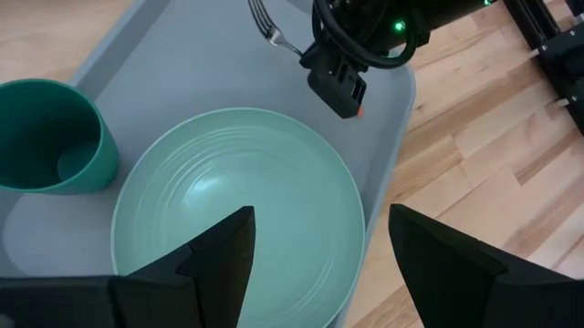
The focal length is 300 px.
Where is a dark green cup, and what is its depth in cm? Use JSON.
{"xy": [57, 145], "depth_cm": 27.3}
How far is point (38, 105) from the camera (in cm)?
22.1
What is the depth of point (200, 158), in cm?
32.7
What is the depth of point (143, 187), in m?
0.284
